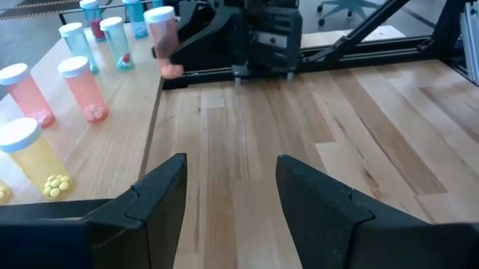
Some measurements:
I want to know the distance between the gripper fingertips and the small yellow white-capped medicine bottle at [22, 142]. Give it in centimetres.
approximately 14.2 cm

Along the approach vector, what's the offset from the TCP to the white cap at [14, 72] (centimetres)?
approximately 14.3 cm

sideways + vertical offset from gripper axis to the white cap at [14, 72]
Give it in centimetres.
18.7 cm to the left, then 1.3 cm up

